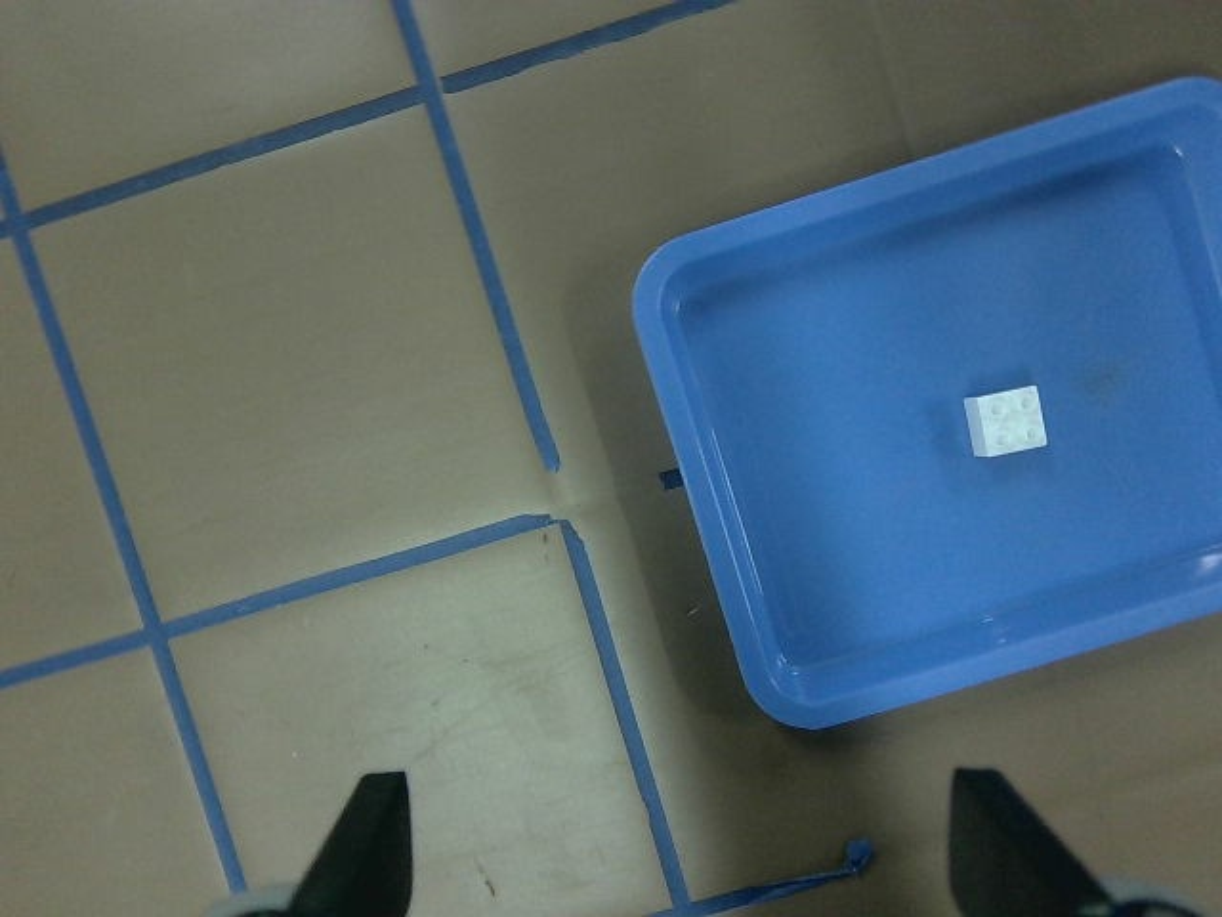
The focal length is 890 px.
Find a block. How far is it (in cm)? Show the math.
Position in the image: (1003, 419)
Opposite edges: (1000, 391), (1011, 453)
Size in the image = sqrt((1011 - 1000)**2 + (453 - 391)**2) = 63 px
Physical size ~ 3.3 cm
Distance from the camera = focal length * physical size / size in the image = 890 * 3.3 / 63 = 46.6 cm
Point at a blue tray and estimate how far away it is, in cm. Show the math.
Position in the image: (898, 568)
Opposite edges: (915, 162), (1066, 656)
Size in the image = sqrt((1066 - 915)**2 + (656 - 162)**2) = 517 px
Physical size ~ 26.6 cm
Distance from the camera = focal length * physical size / size in the image = 890 * 26.6 / 517 = 45.8 cm
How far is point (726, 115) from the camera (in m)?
0.48
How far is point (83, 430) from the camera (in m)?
0.49
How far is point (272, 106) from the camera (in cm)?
48.2
